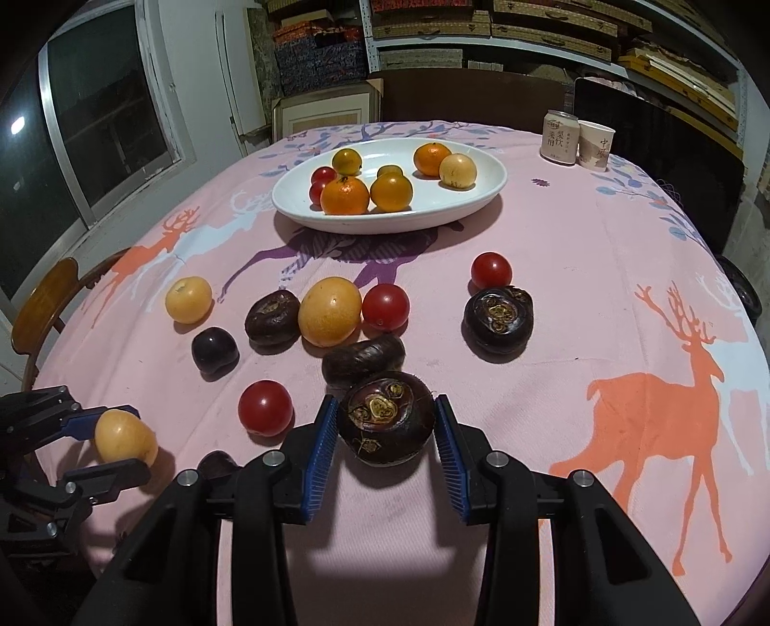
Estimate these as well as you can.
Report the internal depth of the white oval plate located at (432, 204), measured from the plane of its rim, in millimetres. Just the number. 31
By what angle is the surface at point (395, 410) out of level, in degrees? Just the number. 8
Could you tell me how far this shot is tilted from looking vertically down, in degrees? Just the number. 44
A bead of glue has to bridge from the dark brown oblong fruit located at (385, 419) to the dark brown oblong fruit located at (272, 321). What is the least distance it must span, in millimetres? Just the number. 77
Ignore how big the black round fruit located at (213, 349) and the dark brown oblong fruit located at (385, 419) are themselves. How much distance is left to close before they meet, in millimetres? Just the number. 102
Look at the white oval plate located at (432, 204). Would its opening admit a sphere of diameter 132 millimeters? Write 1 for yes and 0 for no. 1
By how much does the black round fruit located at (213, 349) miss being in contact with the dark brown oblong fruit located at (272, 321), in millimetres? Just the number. 11
